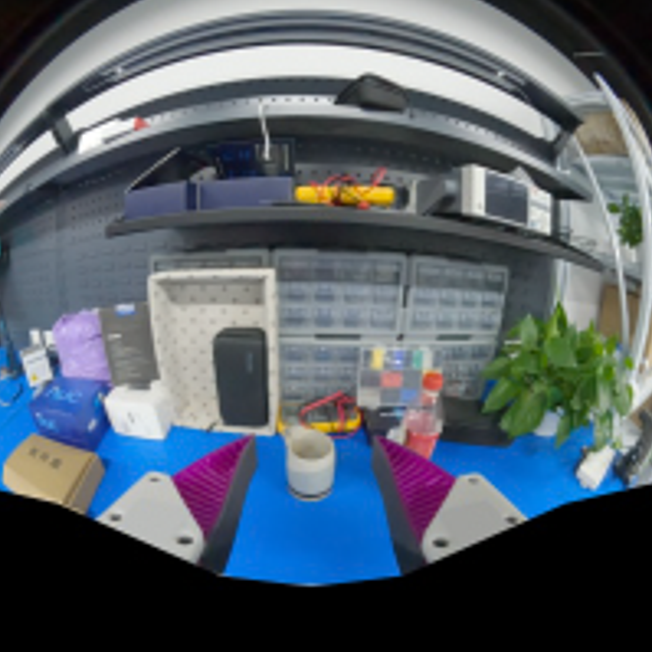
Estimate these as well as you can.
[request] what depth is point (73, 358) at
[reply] approx. 19.9 in
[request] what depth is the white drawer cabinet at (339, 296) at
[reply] approx. 23.4 in
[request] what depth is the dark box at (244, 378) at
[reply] approx. 21.2 in
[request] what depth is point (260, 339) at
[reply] approx. 20.5 in
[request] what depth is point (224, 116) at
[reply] approx. 16.6 in
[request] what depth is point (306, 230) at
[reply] approx. 27.4 in
